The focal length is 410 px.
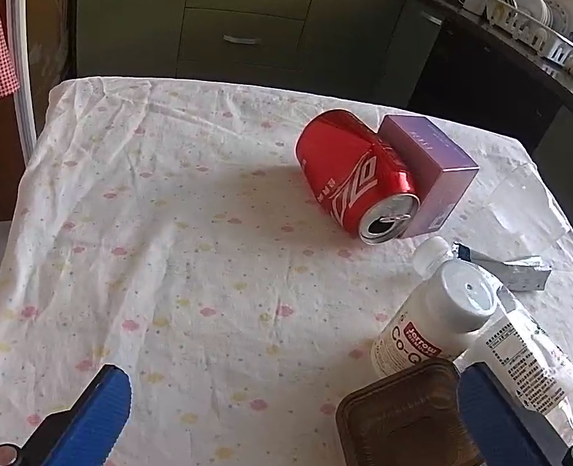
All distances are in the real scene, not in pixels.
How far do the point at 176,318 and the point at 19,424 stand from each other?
0.116m

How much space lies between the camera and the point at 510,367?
205 mm

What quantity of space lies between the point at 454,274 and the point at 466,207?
0.235 metres

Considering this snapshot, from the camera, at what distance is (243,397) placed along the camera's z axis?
21.2 centimetres

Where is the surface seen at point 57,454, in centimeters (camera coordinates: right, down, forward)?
(-4.8, 4.5, 6.5)

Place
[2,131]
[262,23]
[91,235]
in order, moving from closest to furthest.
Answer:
[91,235], [2,131], [262,23]

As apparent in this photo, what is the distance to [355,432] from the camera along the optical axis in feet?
0.637

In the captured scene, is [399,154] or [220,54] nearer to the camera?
[399,154]

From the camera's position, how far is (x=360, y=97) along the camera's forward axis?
1.751 meters

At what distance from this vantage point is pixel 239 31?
4.564 feet

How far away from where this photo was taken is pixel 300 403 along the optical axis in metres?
0.217

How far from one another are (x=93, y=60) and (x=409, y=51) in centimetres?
122.6

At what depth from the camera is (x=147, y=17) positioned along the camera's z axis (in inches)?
49.33

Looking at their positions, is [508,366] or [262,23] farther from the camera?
[262,23]

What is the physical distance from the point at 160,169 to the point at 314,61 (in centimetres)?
141.5

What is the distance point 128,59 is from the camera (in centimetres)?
134.7

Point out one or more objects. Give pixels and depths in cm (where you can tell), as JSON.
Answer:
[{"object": "brown plastic tray", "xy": [404, 434], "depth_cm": 18.2}, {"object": "red can", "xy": [354, 174], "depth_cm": 29.9}, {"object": "clear bottle", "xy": [529, 359]}, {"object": "white bottle", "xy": [431, 320], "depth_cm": 19.6}, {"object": "white dotted cloth", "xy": [160, 254], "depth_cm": 26.8}, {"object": "purple box", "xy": [431, 168], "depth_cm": 29.5}]

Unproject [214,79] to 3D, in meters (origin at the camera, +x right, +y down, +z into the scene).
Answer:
(-0.284, -0.611, 1.515)
